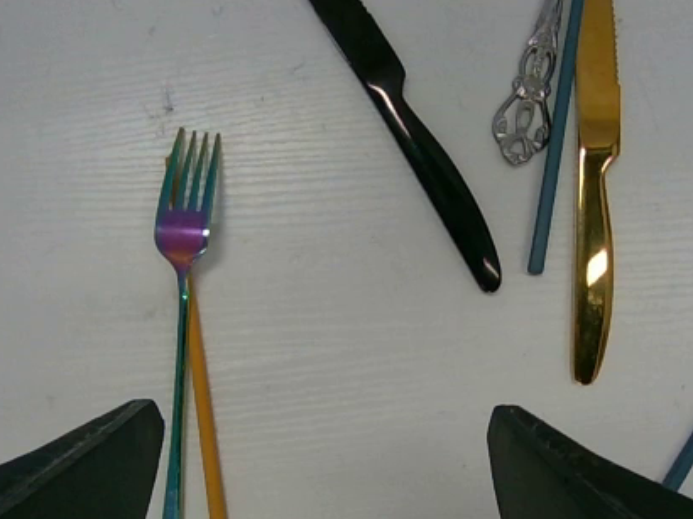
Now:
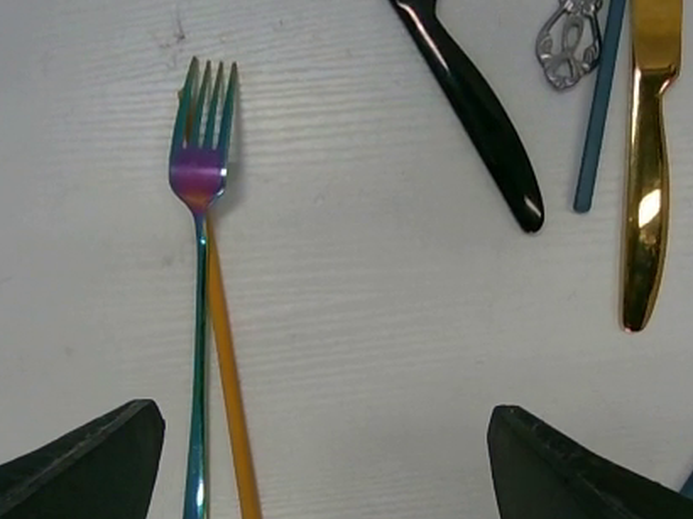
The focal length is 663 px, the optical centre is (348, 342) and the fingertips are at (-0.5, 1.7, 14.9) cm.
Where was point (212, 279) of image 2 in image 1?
[192, 332]
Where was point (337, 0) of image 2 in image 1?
[313, 81]
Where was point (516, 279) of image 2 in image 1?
[476, 335]
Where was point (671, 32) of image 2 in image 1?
[611, 117]
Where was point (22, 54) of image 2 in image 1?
[19, 121]
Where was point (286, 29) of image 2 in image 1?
[267, 105]
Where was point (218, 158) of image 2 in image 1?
[202, 219]
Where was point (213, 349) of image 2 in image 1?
[192, 398]
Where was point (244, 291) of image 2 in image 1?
[222, 344]
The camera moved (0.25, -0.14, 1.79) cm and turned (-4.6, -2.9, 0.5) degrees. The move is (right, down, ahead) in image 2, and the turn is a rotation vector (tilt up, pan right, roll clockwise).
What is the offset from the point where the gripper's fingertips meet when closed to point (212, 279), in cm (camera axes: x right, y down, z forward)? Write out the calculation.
Match in image 1: (192, 332)
Lens distortion: small
Without the rotation = (192, 332) rotated by (4.6, 2.9, -0.5) degrees = (226, 280)
Disparity in x = 226 - 212 = 14 px
Pixels from centre = 226 - 348 = -122 px
Depth = (focal length · move right - pixels from centre · move ahead) / disparity = (663 · 0.25 - (-122) · 1.79) / 14 = (165.75 - (-218.38)) / 14 = 384.13 / 14 = 27.4 cm
Right of the camera = (x - centre x) · depth / focal length = (212 - 348) · 27.4 / 663 = -5.6 cm
Down from the camera = (y - centre y) · depth / focal length = (279 - 342) · 27.4 / 663 = -2.6 cm
Offset = (right, down, depth) - fingertips = (-5.6, -2.6, 27.4) - (-0.5, 1.7, 14.9) = (-5.1, -4.3, 12.5) cm
Between the fingers? no
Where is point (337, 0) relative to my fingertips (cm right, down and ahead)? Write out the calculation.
Match in image 1: (313, 81)
Lens distortion: small
Without the rotation = (313, 81) rotated by (4.6, 2.9, -0.5) degrees = (343, 18)
Disparity in y = 18 - 0 = 18 px
Pixels from centre = 18 - 342 = -324 px
Depth = (focal length · move down - pixels from centre · move ahead) / disparity = (663 · (-0.14) - (-324) · 1.79) / 18 = (-92.82 - (-579.96)) / 18 = 487.14 / 18 = 27.1 cm
Right of the camera = (x - centre x) · depth / focal length = (337 - 348) · 27.1 / 663 = -0.4 cm
Down from the camera = (y - centre y) · depth / focal length = (0 - 342) · 27.1 / 663 = -14.0 cm
Offset = (right, down, depth) - fingertips = (-0.4, -14.0, 27.1) - (-0.5, 1.7, 14.9) = (0.1, -15.7, 12.2) cm
Between the fingers? no
